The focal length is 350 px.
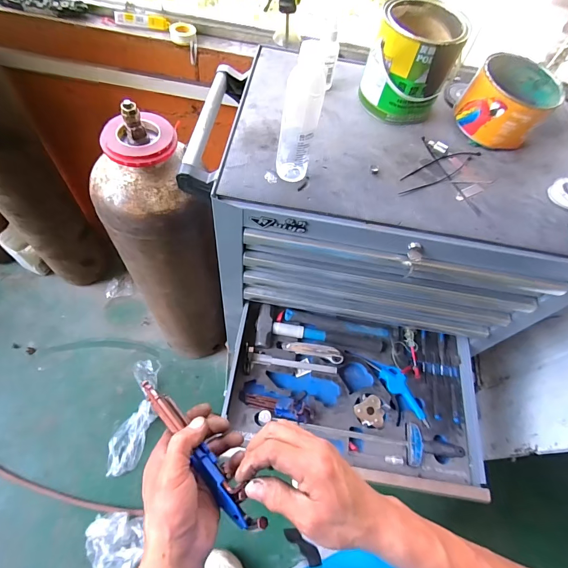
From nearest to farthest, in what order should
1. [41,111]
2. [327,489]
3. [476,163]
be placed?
[327,489]
[476,163]
[41,111]

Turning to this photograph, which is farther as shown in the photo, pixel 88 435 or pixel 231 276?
pixel 88 435

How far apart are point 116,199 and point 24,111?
0.66m

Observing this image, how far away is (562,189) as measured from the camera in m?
0.68

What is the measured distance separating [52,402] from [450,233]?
150.8 cm

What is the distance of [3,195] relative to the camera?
1092mm

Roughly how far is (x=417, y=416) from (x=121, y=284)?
1.38 metres

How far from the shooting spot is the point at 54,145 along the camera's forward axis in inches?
45.26

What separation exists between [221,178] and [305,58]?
0.752 feet

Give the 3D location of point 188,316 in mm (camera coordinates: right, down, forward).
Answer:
(-311, 107, 1132)

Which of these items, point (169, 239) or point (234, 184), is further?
point (169, 239)

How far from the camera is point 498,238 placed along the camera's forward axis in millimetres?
602

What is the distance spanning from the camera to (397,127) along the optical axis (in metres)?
0.74

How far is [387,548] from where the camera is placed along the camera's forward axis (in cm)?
29.6

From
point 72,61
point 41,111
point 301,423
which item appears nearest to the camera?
point 301,423

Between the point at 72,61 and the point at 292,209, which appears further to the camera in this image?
the point at 72,61

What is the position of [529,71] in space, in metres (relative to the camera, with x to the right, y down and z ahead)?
(0.528, -0.459, 0.763)

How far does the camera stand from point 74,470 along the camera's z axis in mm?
1273

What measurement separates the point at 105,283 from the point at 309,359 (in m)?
1.19

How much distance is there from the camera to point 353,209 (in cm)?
60.2

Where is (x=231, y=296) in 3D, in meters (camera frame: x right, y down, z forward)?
(-0.135, 0.033, 0.899)

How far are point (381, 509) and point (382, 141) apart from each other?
641 millimetres

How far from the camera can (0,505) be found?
1209 mm
